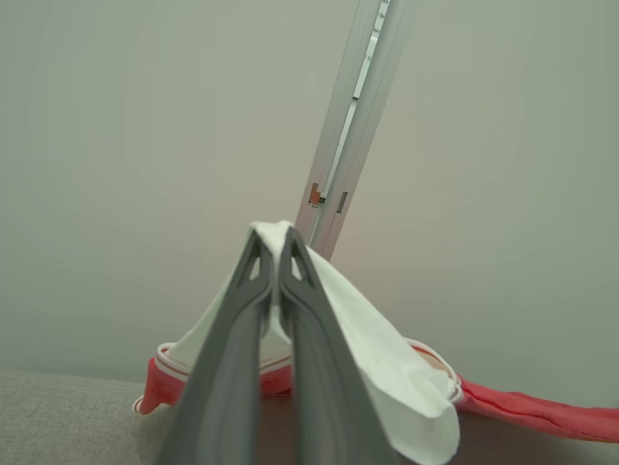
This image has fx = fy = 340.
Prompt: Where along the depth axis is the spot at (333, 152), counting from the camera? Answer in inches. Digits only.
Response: 19.3

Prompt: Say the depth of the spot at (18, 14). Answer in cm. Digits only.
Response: 32.7

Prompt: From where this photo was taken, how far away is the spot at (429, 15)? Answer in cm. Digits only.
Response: 46.0

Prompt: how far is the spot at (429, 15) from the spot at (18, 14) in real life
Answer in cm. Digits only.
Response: 52.3

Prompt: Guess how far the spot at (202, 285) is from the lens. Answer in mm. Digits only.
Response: 509

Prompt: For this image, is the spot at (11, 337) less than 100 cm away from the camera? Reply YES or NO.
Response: YES.

